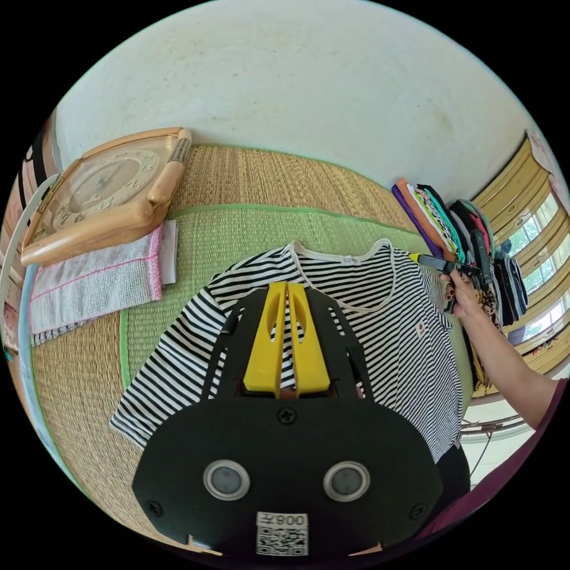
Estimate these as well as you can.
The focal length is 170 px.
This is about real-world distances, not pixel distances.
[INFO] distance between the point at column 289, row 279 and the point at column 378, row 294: 236 millimetres.
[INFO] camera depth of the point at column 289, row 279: 303 millimetres.
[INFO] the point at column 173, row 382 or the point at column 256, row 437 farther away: The point at column 173, row 382.
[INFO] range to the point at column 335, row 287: 339 millimetres.
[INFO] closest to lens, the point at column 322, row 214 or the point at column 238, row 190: The point at column 238, row 190.
